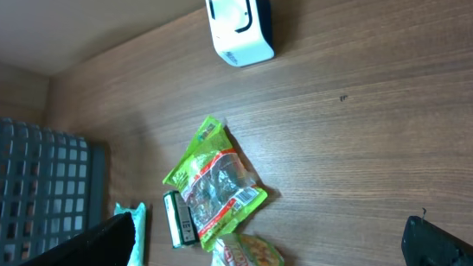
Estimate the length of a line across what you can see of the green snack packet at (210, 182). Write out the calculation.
True size: about 15.4 cm
Opposite edges: (188, 147), (237, 225)
Size in pixels = sqrt((237 - 188)^2 + (225 - 147)^2) = 92 px
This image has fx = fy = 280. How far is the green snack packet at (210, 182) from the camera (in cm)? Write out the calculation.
Distance = focal length * true size / size in pixels = 280 * 15.4 / 92 = 46.9 cm
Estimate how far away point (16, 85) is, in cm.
82.9
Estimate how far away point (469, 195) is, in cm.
29.9
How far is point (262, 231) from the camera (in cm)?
41.5
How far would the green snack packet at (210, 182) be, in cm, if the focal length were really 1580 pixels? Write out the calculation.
Distance = focal length * true size / size in pixels = 1580 * 15.4 / 92 = 264.5 cm
